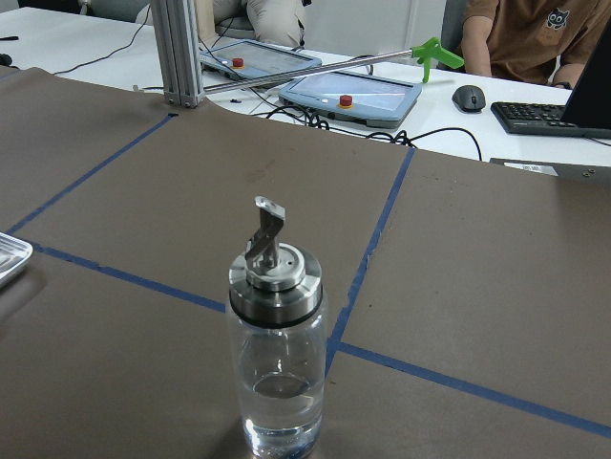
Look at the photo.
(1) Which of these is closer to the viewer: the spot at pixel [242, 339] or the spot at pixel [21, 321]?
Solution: the spot at pixel [242, 339]
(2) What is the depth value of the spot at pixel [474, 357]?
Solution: 398mm
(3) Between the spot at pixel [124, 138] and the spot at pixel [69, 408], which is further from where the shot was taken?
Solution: the spot at pixel [124, 138]
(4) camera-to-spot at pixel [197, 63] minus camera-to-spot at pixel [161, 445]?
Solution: 398mm
